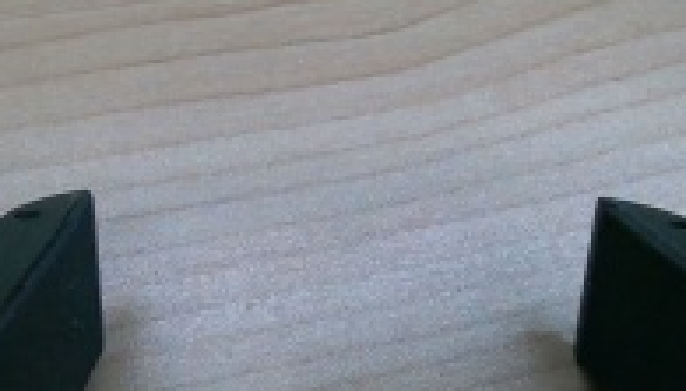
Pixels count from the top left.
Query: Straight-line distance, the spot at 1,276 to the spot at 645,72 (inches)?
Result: Around 4 inches
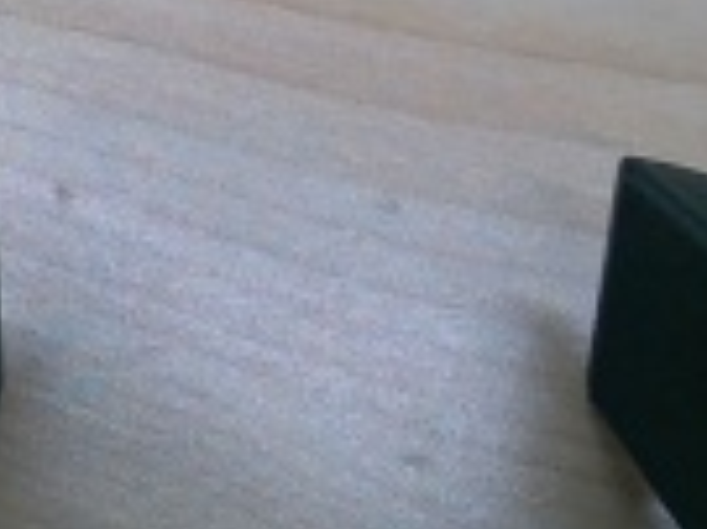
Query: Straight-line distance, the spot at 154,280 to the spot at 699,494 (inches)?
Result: Around 2 inches
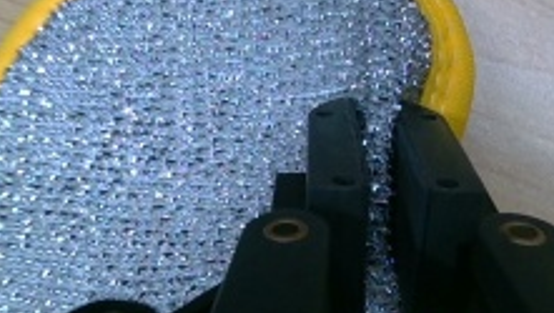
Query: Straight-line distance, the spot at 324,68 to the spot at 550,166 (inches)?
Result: Around 2 inches
